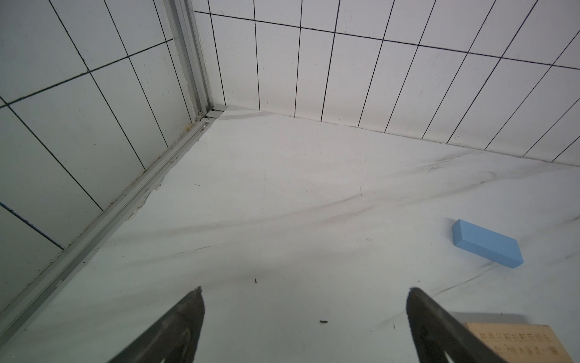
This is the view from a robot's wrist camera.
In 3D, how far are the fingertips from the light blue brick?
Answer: 9.5 inches.
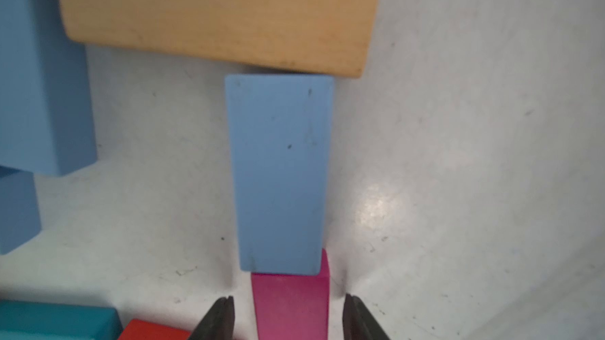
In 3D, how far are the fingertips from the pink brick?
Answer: 0.4 inches.
